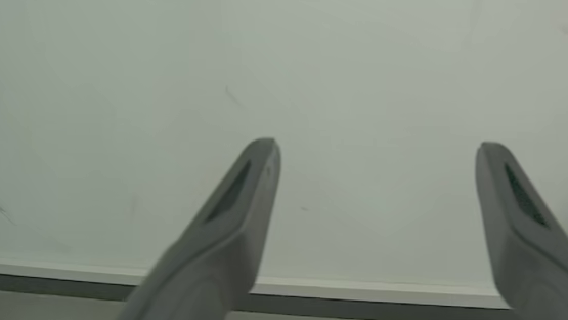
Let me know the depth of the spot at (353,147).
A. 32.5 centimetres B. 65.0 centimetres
B
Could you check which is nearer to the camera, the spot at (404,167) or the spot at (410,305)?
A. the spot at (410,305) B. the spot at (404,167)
B
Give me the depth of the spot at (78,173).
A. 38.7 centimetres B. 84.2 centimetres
B
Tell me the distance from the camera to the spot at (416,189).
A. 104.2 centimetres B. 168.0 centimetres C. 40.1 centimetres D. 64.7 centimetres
D
